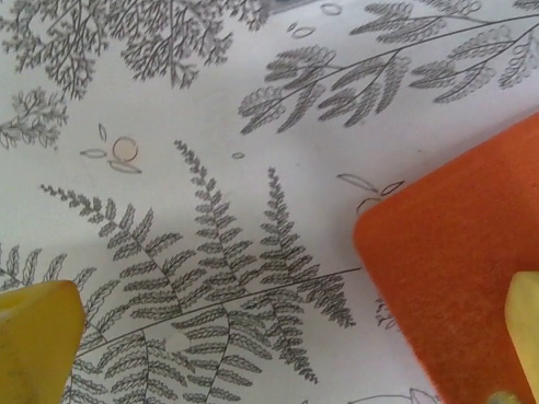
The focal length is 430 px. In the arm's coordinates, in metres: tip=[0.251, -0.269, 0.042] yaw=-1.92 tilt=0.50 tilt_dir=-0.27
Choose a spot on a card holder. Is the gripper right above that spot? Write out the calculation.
Card holder: at (479, 240)
Spot straight below the gripper: (297, 267)
Gap right in the picture: about 0.048 m
Gap up in the picture: about 0.008 m
Picture right, in the arm's axes = (cos(yaw), sin(yaw)) = (cos(-1.92), sin(-1.92)) = (-0.342, -0.940)
Picture up, in the arm's axes = (-sin(yaw), cos(yaw)) = (0.940, -0.342)
Move = gap right * picture right + gap up * picture up = 0.048 * (-0.342, -0.940) + 0.008 * (0.940, -0.342) = (-0.009, -0.048) m
Goal = tip + move = (0.251, -0.269) + (-0.009, -0.048) = (0.242, -0.317) m
Distance to move = sqrt((-0.009)^2 + (-0.048)^2) = 0.049 m
Lined up (within 0.02 m)? 0.049 >= 0.02, so no
